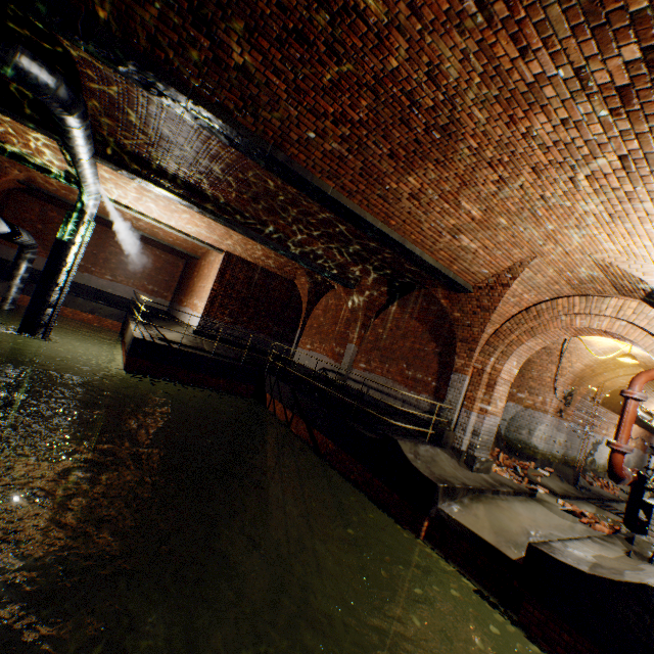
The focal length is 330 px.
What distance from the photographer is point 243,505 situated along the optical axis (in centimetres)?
1151

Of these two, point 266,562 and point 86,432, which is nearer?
point 266,562

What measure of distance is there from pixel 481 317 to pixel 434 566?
225 inches

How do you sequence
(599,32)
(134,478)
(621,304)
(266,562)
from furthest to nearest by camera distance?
(134,478) > (266,562) > (621,304) > (599,32)

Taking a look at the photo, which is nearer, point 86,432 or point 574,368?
point 574,368

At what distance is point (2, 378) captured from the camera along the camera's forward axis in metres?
11.0

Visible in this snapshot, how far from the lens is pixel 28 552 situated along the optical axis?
788 cm

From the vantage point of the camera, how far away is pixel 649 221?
4.28m

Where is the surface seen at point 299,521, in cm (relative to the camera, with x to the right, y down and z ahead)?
(-76, 548, 921)

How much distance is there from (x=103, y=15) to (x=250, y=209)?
5329 mm

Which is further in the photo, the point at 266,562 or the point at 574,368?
the point at 574,368

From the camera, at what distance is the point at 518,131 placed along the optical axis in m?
3.78

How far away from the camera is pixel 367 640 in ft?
21.4

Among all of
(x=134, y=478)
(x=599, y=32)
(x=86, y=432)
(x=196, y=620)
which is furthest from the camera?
(x=86, y=432)

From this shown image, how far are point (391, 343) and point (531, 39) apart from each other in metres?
9.48

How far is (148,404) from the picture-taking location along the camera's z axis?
1166 cm

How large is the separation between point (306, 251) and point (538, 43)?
27.8 ft

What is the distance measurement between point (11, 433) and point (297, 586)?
12.0m

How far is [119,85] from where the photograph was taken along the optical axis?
17.9 ft

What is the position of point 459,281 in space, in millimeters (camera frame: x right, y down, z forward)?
(3275, -1126, 8094)

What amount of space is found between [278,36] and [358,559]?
925 cm

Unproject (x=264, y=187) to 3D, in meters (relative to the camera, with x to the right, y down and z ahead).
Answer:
(-1.46, -3.25, 7.62)

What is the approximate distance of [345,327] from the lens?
46.5 feet
